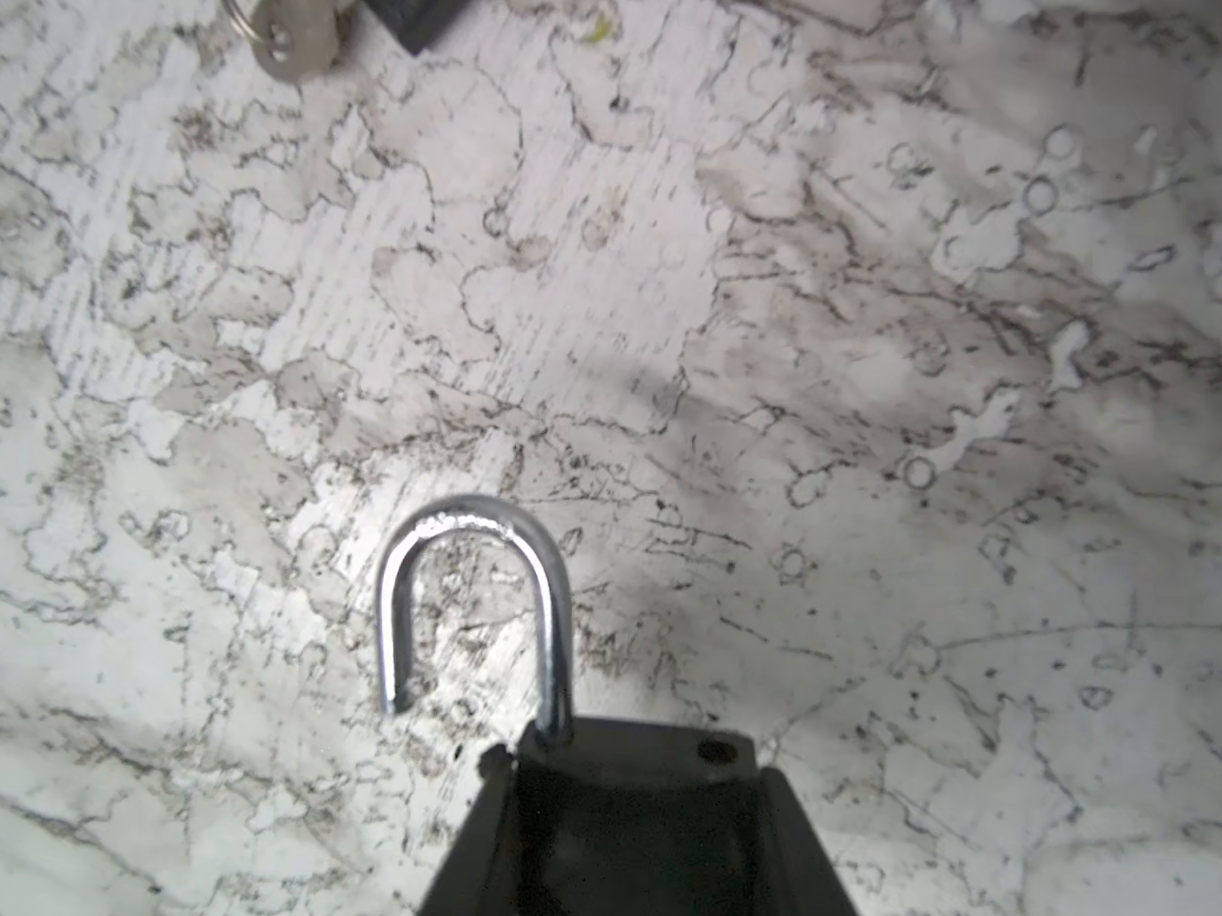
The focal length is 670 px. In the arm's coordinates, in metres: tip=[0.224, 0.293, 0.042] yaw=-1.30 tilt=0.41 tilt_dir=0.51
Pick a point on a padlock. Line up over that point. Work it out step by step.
Padlock: pixel (639, 856)
Going straight down, the gripper lands at: (641, 808)
Error right in the picture ≈ 0.001 m
Error up in the picture ≈ 0.003 m
Picture right, in the arm's axes = (cos(yaw), sin(yaw)) = (cos(-1.30), sin(-1.30)) = (0.267, -0.964)
Picture up, in the arm's axes = (-sin(yaw), cos(yaw)) = (0.964, 0.267)
Move = error right × picture right + error up × picture up = 0.001 × (0.267, -0.964) + 0.003 × (0.964, 0.267) = (0.003, 0.000) m
Goal = tip + move = (0.224, 0.293) + (0.003, 0.000) = (0.227, 0.293) m
Distance to move = √(0.003² + 0.000²) = 0.003 m
Lined up to begin with (within 0.02 m)? 0.003 < 0.02, so yes
